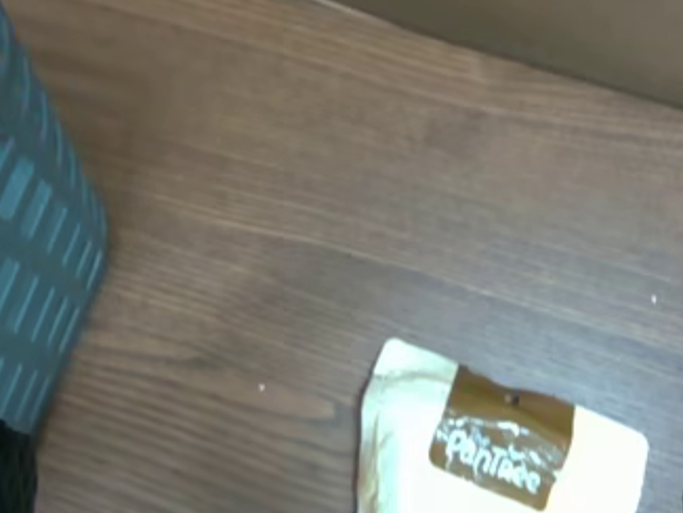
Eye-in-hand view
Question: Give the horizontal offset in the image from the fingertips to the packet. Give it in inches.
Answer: 3.1 right

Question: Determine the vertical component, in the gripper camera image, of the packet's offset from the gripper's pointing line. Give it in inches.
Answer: 8.1 down

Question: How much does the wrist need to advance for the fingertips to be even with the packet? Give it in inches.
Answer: 7.7

